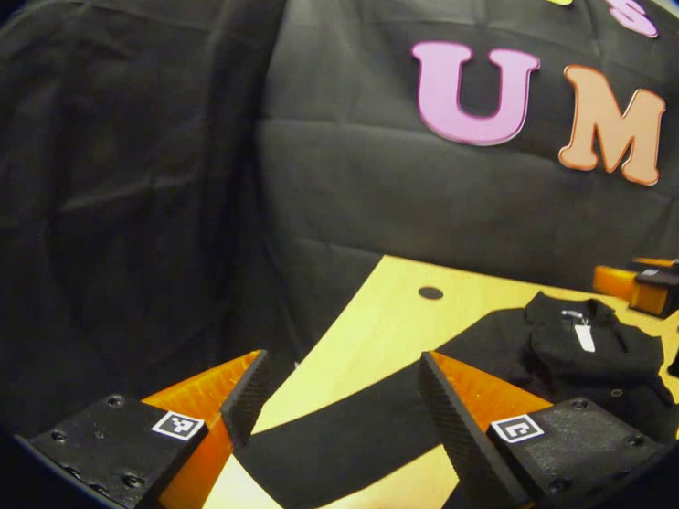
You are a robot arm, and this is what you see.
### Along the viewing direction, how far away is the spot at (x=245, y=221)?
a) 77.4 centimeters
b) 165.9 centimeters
a)

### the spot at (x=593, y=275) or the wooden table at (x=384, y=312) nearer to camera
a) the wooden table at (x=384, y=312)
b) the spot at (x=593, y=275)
a)

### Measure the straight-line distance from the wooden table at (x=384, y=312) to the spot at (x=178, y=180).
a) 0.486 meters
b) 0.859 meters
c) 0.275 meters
a)

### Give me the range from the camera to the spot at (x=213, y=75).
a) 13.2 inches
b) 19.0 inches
b)

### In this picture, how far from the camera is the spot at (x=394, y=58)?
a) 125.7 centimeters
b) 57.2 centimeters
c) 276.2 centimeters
b)

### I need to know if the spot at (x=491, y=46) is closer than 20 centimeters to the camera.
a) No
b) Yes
a)

